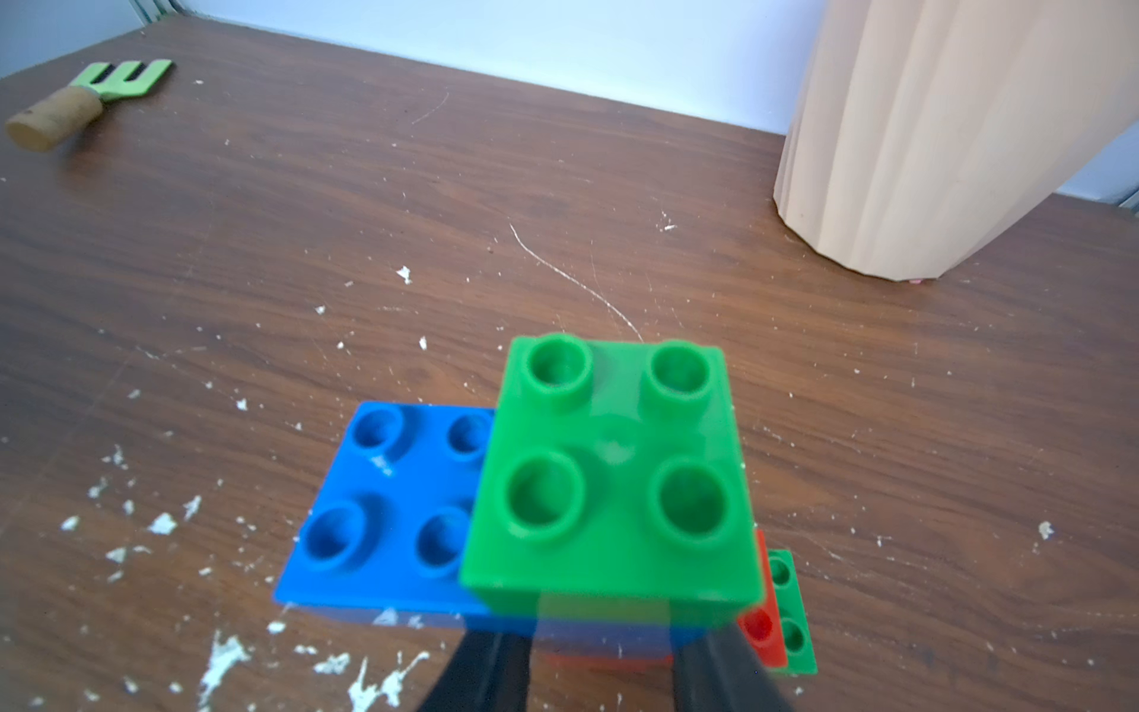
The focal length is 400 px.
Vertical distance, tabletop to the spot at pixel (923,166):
8.0 centimetres
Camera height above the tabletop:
19.4 centimetres
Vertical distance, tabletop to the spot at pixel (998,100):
11.8 centimetres
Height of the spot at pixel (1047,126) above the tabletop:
11.1 centimetres
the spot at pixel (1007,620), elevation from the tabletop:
0.0 centimetres
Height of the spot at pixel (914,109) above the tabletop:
10.5 centimetres
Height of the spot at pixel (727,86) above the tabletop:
2.9 centimetres
